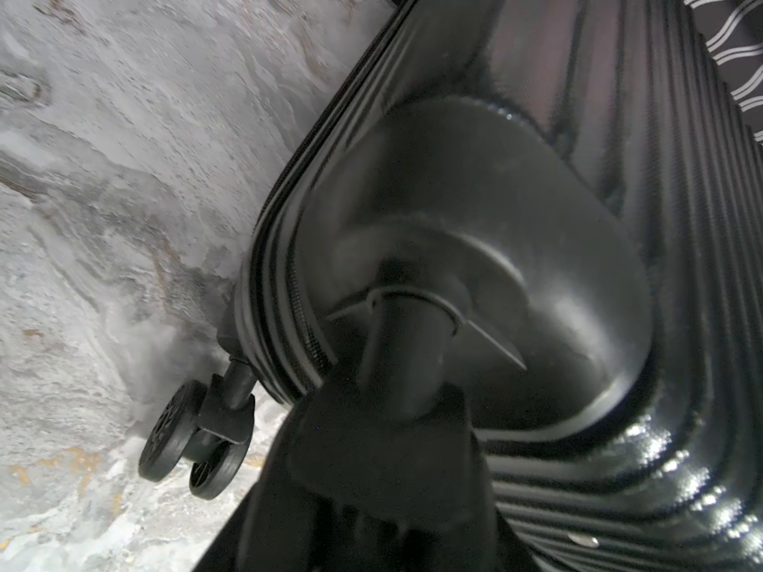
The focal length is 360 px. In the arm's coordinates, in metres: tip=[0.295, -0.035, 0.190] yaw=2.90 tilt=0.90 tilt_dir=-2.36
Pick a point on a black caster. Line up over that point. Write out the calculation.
Black caster: at (203, 425)
Where the gripper would land: (371, 510)
Offset right in the image ≈ -0.022 m
Offset up in the image ≈ 0.017 m
Image right, in the arm's axes = (cos(yaw), sin(yaw)) = (cos(2.90), sin(2.90)) = (-0.971, 0.239)
Image up, in the arm's axes = (-sin(yaw), cos(yaw)) = (-0.239, -0.971)
Move = offset right × image right + offset up × image up = -0.022 × (-0.971, 0.239) + 0.017 × (-0.239, -0.971) = (0.017, -0.022) m
Target = tip + move = (0.295, -0.035) + (0.017, -0.022) = (0.312, -0.057) m
Length of the move = √(0.017² + (-0.022)²) = 0.028 m
Already lined up (within 0.02 m)? 0.028 ≥ 0.02, so no
